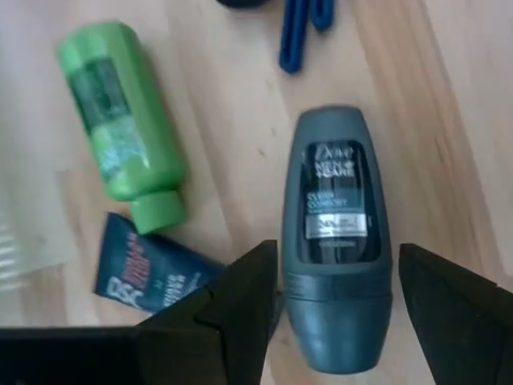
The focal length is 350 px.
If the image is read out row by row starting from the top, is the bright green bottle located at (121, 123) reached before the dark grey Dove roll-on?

yes

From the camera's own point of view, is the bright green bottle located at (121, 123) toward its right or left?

left

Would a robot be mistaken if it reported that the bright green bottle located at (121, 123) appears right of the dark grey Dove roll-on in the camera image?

yes

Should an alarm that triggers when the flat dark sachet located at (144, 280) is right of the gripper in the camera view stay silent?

yes

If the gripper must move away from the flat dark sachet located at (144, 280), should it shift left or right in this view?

right

